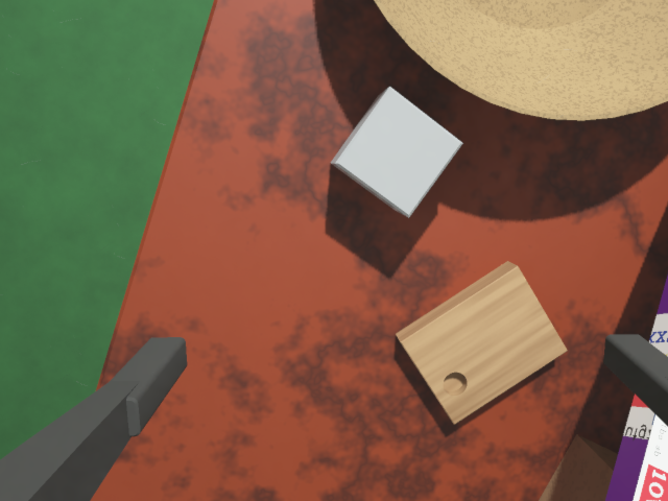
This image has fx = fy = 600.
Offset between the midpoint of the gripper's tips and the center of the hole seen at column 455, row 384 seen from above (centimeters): 7.5 cm
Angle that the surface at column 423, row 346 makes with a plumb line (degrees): 90 degrees
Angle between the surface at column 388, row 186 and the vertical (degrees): 90 degrees
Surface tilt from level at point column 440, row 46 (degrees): 50 degrees
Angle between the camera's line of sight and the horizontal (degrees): 81 degrees
